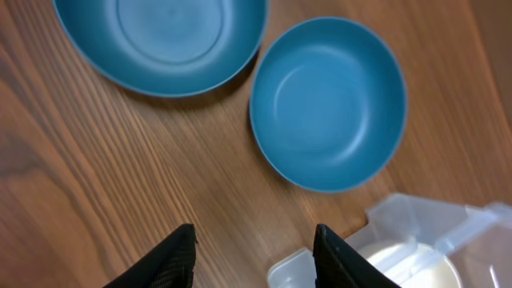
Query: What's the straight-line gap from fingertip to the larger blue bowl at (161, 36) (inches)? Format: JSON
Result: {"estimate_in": 10.9}
